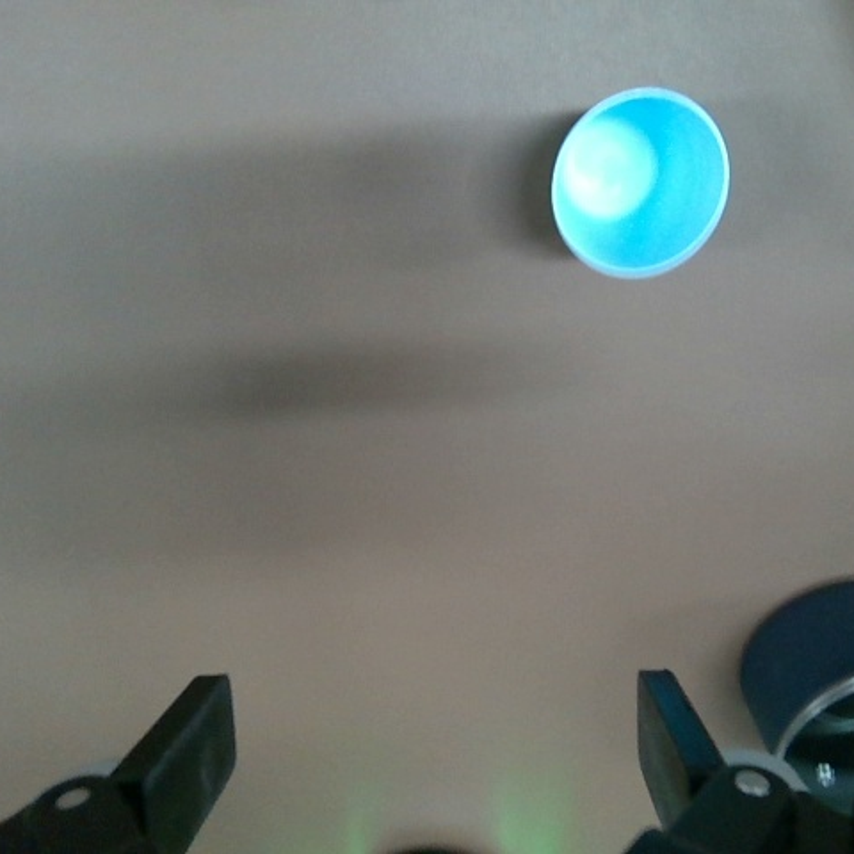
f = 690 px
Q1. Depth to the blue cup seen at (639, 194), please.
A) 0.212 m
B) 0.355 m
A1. B)

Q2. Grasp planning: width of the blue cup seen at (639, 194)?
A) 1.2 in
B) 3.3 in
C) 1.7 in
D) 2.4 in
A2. B)

